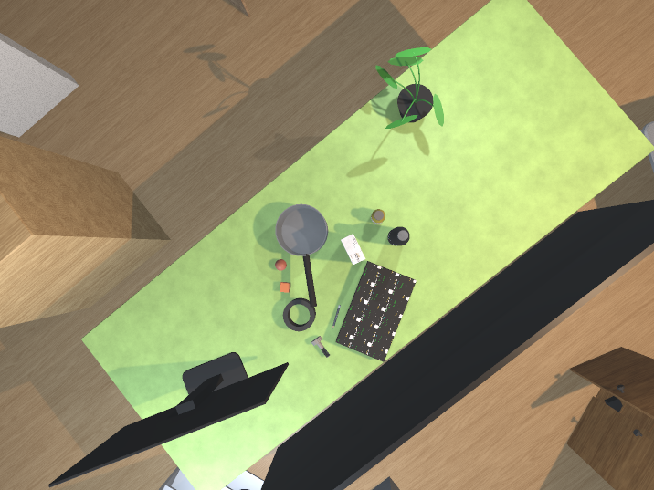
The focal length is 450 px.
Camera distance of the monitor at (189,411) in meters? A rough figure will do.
Seen from the camera, the monitor at (189,411) lies at a depth of 1.3 metres.

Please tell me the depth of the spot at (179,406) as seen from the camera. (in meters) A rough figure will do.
The camera sees the spot at (179,406) at a depth of 1.3 metres.

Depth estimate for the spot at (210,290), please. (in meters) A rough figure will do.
The spot at (210,290) has a depth from the camera of 1.6 metres.

